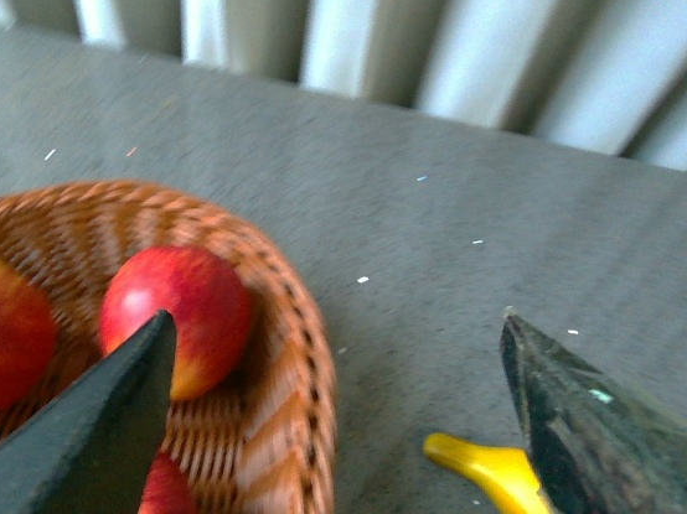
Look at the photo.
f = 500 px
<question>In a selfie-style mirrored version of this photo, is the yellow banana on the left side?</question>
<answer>Yes</answer>
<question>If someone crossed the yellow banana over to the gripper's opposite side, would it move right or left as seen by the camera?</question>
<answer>Left</answer>
